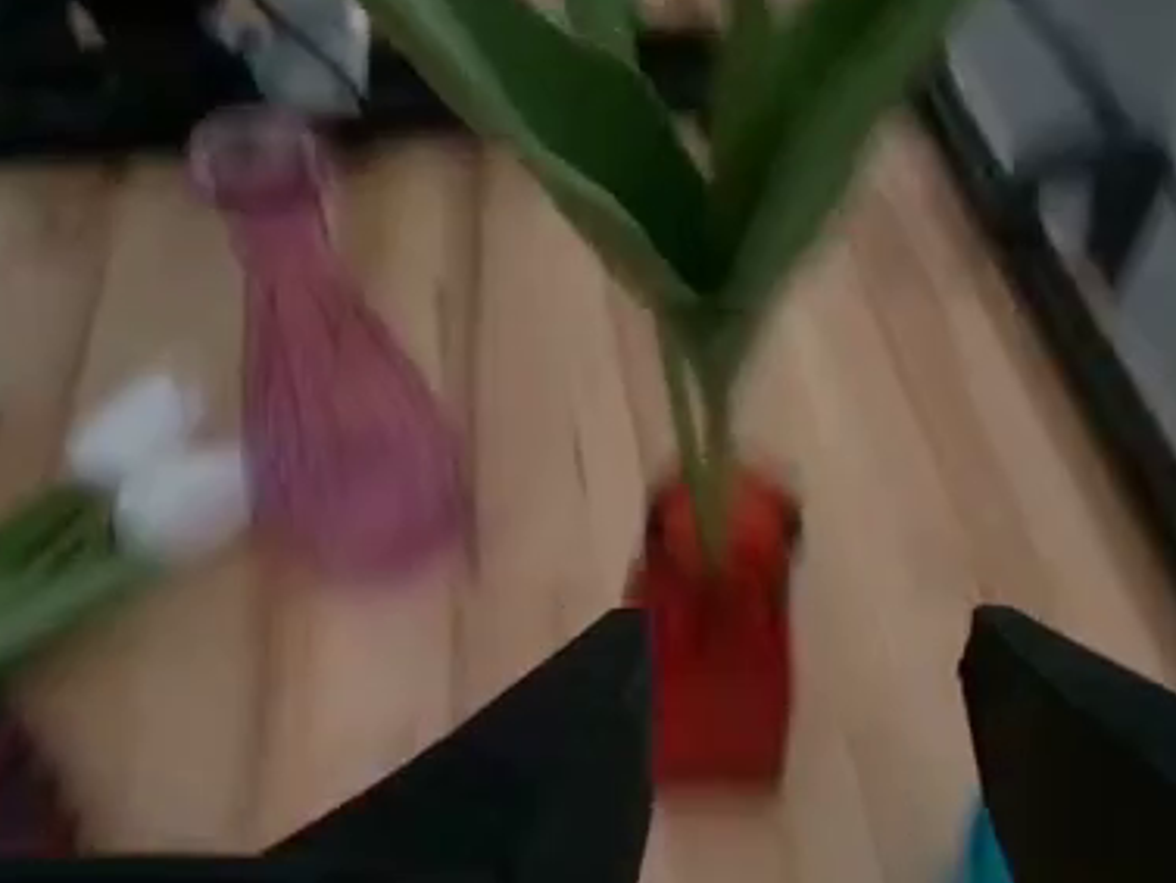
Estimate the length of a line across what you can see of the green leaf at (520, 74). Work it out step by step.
Real size ≈ 1.6 cm
Edge pixels: (471, 124), (563, 32)
Size in pixels = √((563 − 471)² + (124 − 32)²) = 130 px
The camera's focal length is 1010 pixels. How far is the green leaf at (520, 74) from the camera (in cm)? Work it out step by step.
Distance from the camera = focal length × real size ÷ size in pixels = 1010 × 1.6 ÷ 130 = 12.4 cm
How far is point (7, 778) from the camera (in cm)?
26.7
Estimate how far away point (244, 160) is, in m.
0.24
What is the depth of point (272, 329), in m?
0.28
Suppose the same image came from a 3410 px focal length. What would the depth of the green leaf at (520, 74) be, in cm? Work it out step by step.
Distance from the camera = focal length × real size ÷ size in pixels = 3410 × 1.6 ÷ 130 = 42.0 cm
